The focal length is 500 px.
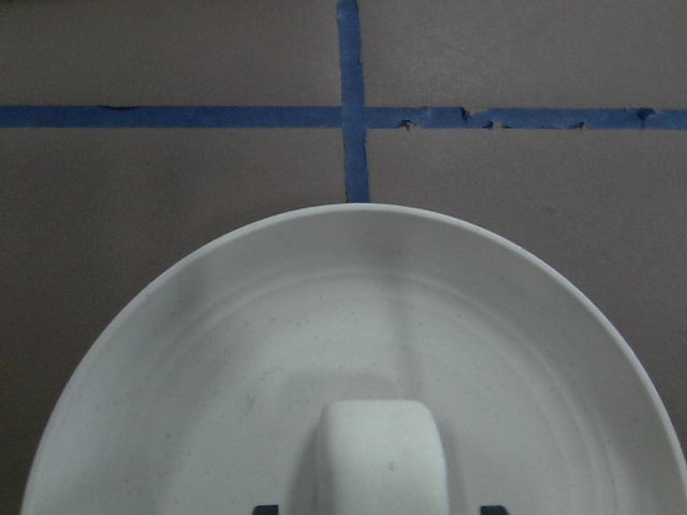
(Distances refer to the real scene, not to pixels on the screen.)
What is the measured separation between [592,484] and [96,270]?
191 mm

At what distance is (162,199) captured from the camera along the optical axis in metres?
0.20

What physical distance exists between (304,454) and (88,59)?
18.1cm

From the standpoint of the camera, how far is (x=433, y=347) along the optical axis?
0.601 feet

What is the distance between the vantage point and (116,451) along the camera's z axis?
0.16 metres

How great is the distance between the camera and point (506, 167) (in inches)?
8.28

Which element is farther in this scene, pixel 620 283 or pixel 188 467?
pixel 620 283

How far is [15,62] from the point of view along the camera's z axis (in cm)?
20.6

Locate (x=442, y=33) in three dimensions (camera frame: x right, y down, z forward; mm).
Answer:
(45, -103, 226)

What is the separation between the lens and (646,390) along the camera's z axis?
16.4 centimetres

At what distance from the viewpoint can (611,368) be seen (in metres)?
0.17

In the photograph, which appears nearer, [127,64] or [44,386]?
[44,386]

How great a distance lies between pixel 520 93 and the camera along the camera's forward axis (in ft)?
0.72

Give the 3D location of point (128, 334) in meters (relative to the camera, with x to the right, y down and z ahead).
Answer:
(-0.068, 0.023, 0.157)

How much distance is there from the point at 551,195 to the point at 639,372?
7.8cm

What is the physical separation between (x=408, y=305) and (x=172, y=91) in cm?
13.1

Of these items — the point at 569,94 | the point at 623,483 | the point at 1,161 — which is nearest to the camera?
the point at 623,483

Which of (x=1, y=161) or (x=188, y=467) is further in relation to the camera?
(x=1, y=161)

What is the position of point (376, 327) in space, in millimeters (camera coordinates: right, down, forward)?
(12, 25, 184)

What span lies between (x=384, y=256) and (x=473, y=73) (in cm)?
10.1

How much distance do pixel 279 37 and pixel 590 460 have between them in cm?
20.7

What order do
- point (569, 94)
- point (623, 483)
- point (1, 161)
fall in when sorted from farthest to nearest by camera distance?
point (569, 94)
point (1, 161)
point (623, 483)

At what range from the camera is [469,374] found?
0.18 m
